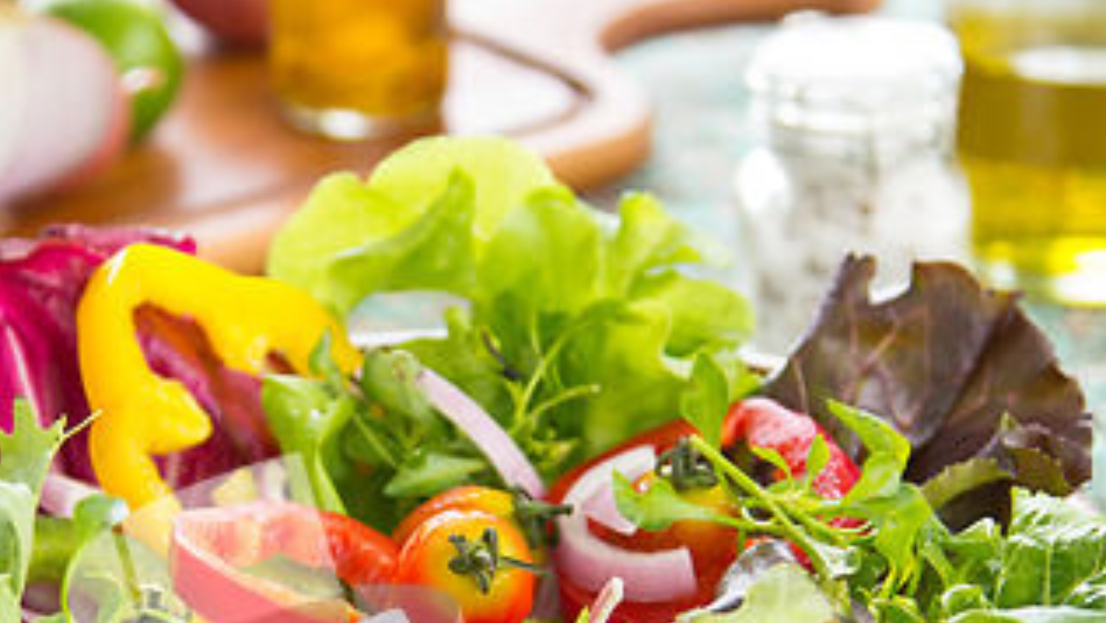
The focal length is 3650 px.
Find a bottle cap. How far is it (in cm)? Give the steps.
Location: (855, 75)
Opposite edges: (747, 78), (960, 71)
Size in the image = sqrt((960 - 747)**2 + (78 - 71)**2) = 213 px
Real size ~ 5.4 cm
Depth = focal length * real size / size in the image = 3650 * 5.4 / 213 = 92.5 cm
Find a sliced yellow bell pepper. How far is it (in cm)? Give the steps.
Location: (166, 400)
Opposite edges: (89, 439), (264, 278)
Size in the image = sqrt((264 - 89)**2 + (439 - 278)**2) = 238 px
Real size ~ 4.9 cm
Depth = focal length * real size / size in the image = 3650 * 4.9 / 238 = 75.1 cm
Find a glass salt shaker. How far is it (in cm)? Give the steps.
Location: (848, 162)
Opposite edges: (782, 355), (890, 19)
Size in the image = sqrt((890 - 782)**2 + (355 - 19)**2) = 353 px
Real size ~ 9.1 cm
Depth = focal length * real size / size in the image = 3650 * 9.1 / 353 = 94.1 cm
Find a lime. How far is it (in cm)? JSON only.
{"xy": [120, 40], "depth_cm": 104.0}
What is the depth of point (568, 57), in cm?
113.2
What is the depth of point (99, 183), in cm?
103.7
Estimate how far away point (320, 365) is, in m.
0.769
